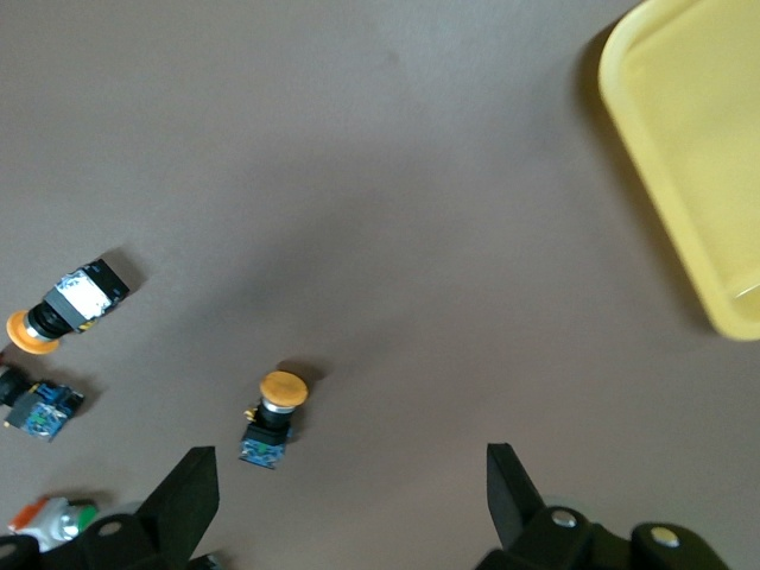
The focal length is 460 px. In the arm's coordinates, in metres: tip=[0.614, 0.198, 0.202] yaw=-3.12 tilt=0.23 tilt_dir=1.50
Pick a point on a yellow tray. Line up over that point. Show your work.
Yellow tray: pixel (679, 70)
Where the gripper would land: (371, 272)
Offset right in the picture ~ 0.213 m
Offset up in the picture ~ 0.143 m
Picture right, in the arm's axes = (cos(yaw), sin(yaw)) = (cos(-3.12), sin(-3.12)) = (-1.000, -0.022)
Picture up, in the arm's axes = (-sin(yaw), cos(yaw)) = (0.022, -1.000)
Move = offset right * picture right + offset up * picture up = 0.213 * (-1.000, -0.022) + 0.143 * (0.022, -1.000) = (-0.210, -0.148) m
Goal = tip + move = (0.614, 0.198) + (-0.210, -0.148) = (0.404, 0.050) m
Distance to move = sqrt((-0.210)**2 + (-0.148)**2) = 0.257 m
Lined up before the move (within 0.02 m)? 0.257 >= 0.02, so no
